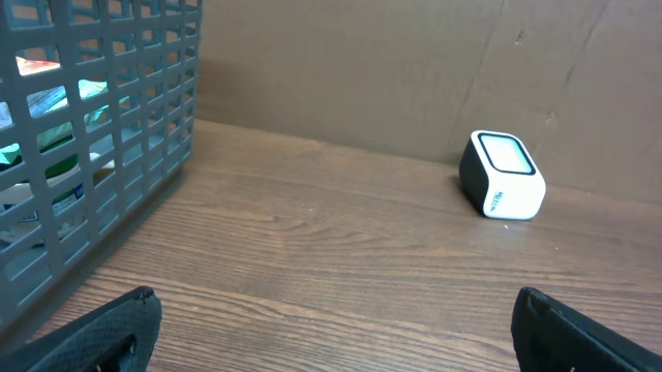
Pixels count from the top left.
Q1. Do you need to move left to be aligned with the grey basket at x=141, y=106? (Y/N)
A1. Y

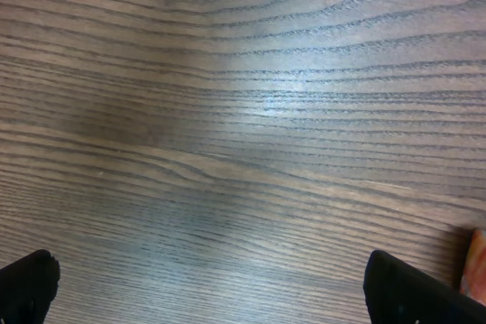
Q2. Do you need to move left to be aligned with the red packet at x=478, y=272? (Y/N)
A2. N

